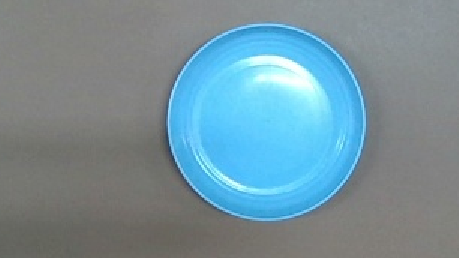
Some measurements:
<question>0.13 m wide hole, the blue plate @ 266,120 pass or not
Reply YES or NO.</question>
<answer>NO.</answer>
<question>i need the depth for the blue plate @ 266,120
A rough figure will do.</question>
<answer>60 cm.</answer>
